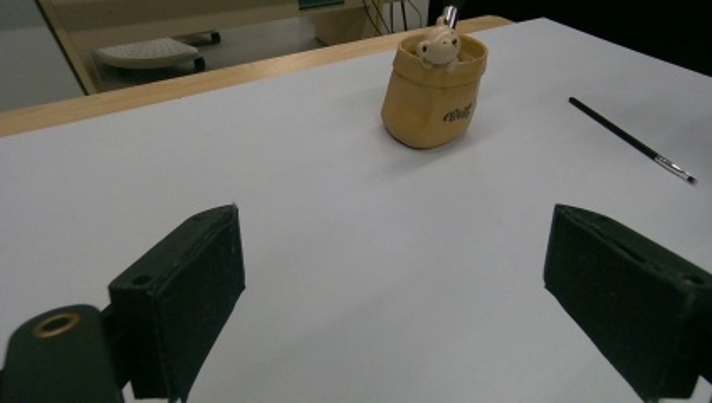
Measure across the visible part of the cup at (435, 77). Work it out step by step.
Physical size: about 7.3 cm
Edge pixels: (393, 66), (478, 89)
Apparent size = sqrt((478 - 393)^2 + (89 - 66)^2) = 88 px
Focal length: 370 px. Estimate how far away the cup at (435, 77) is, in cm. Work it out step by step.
Distance from the camera = focal length * physical size / apparent size = 370 * 7.3 / 88 = 30.7 cm
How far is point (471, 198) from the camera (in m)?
0.28
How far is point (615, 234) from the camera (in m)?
0.08
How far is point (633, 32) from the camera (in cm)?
92.0
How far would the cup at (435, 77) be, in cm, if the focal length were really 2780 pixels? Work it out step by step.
Distance from the camera = focal length * physical size / apparent size = 2780 * 7.3 / 88 = 230.6 cm
